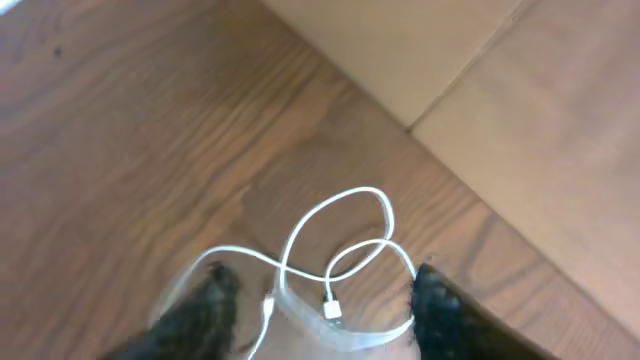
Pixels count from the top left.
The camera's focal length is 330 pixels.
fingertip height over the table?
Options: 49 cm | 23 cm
23 cm
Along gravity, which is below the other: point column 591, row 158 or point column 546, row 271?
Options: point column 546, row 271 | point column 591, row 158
point column 546, row 271
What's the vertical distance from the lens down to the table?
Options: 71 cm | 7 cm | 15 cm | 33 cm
33 cm
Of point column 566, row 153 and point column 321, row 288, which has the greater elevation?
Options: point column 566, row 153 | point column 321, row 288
point column 566, row 153
